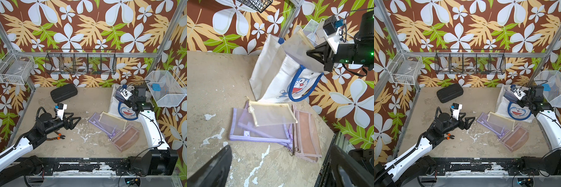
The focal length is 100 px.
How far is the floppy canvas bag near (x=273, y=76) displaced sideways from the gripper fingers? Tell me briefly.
Maybe 0.030 m left.
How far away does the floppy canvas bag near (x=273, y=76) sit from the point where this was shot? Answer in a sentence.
That's 0.406 m.
